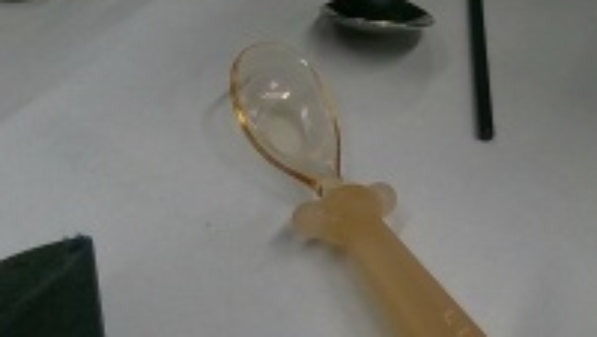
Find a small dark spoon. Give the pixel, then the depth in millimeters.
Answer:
[380, 1], 219 millimeters

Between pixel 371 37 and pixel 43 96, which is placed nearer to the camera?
pixel 43 96

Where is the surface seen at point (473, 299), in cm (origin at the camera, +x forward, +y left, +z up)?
(14.8, -4.1, -3.1)

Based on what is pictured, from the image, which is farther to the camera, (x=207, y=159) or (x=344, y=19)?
(x=344, y=19)

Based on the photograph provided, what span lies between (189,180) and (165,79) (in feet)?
0.135

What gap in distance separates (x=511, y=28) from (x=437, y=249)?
0.345ft

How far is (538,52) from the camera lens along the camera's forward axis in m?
0.216

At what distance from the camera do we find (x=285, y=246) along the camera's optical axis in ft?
0.514

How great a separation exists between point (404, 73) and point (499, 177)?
0.160 ft

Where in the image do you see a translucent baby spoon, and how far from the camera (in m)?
(386, 278), 0.136 m

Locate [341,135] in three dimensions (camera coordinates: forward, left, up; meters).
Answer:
(0.183, -0.013, 0.009)

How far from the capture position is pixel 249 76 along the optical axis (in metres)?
0.197

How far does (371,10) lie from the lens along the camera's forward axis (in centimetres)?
21.0

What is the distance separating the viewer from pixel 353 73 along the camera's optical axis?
0.666 ft

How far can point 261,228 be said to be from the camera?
16.0 cm

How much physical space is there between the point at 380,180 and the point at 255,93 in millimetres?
46

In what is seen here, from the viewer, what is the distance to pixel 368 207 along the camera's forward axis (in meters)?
0.154

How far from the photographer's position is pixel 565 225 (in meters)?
0.165

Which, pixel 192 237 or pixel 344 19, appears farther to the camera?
pixel 344 19
